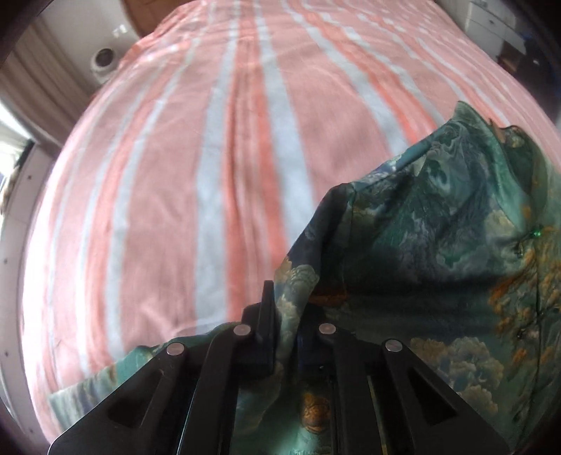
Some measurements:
more remote of point [398, 369] and point [100, 224] = point [100, 224]
proximity winner point [258, 105] vs point [148, 378] = point [148, 378]
point [391, 393] camera range = 5 cm
line length point [364, 250] to point [148, 378] = 12 cm
point [398, 369] to point [100, 224] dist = 33 cm
